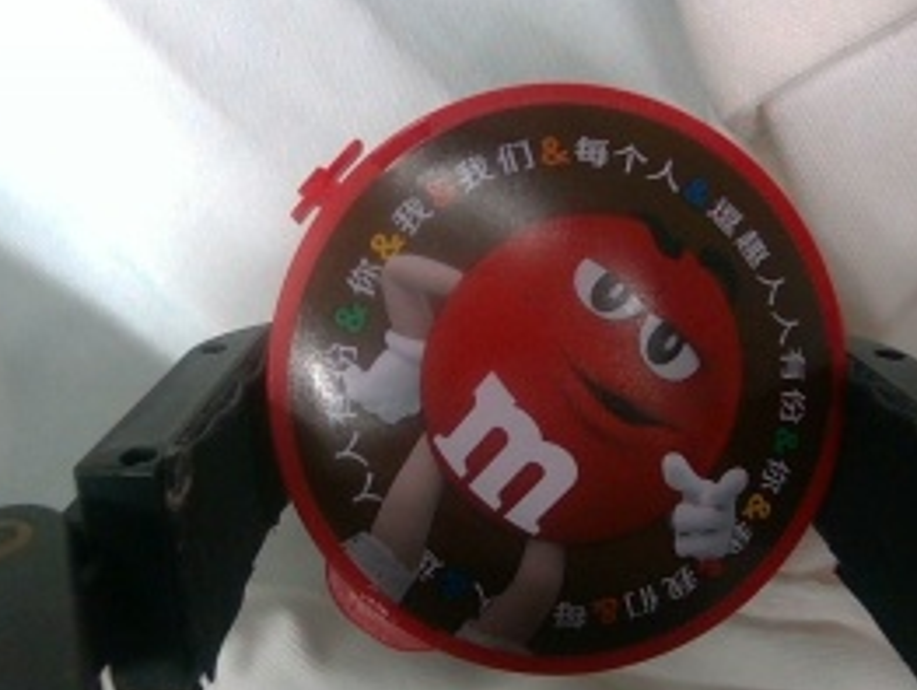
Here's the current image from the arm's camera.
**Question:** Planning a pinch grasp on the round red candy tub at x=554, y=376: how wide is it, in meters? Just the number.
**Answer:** 0.064

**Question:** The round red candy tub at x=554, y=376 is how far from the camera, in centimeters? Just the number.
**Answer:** 8.3

